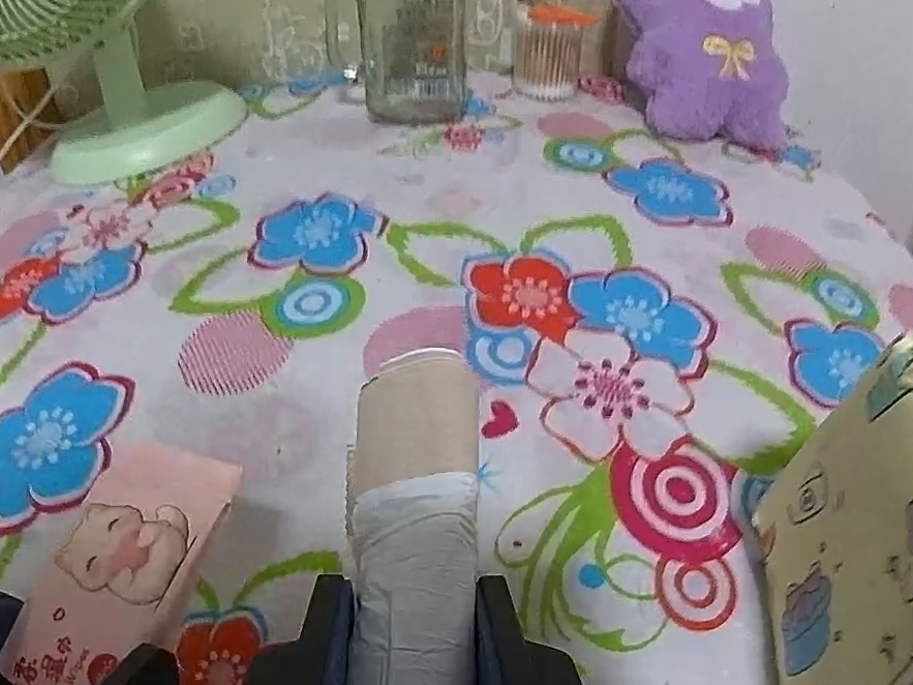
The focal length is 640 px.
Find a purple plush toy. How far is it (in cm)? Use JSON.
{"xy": [706, 35], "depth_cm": 36.3}
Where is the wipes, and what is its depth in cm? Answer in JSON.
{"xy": [130, 543], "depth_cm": 13.8}
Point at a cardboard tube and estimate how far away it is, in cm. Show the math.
Location: (414, 512)
Opposite edges: (352, 579), (475, 580)
Apparent size = √((475 - 352)² + (580 - 579)²) = 123 px
Actual size ≈ 2.2 cm
Depth = focal length · actual size / apparent size = 640 · 2.2 / 123 = 11.4 cm
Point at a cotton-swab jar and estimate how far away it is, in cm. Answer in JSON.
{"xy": [548, 59], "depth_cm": 43.6}
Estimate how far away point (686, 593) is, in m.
0.189
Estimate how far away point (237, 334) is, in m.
0.281
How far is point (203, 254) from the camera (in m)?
0.330
